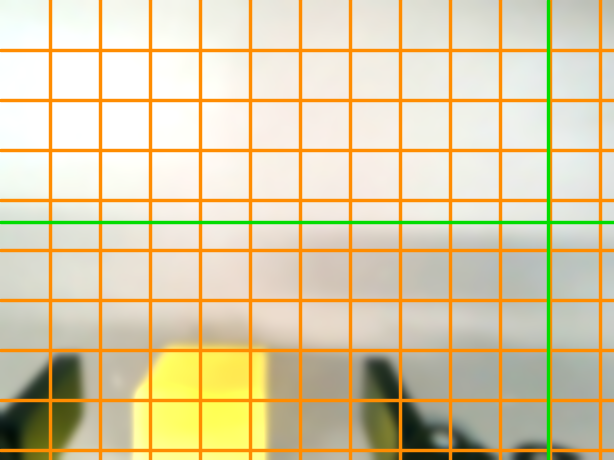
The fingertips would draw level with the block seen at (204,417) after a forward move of 0.02 meters.
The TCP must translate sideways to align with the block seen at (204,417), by 0.01 meters to the left.
